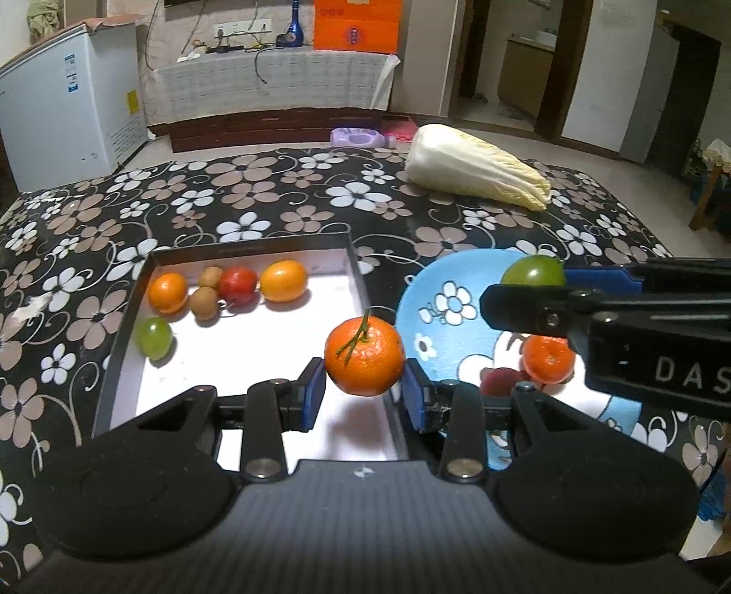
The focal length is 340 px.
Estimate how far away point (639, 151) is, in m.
2.341
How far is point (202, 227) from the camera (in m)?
0.342
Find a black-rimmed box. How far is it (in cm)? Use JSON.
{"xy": [120, 338], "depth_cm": 18.6}
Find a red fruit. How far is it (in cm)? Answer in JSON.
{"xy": [500, 382], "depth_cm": 19.3}
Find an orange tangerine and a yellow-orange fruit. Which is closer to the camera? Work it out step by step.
Orange tangerine: at (364, 357), depth ≈ 14.3 cm
Yellow-orange fruit: at (283, 280), depth ≈ 25.1 cm
Compare the depths: 14.3 < 25.1
Closer: orange tangerine
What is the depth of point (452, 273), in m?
0.278
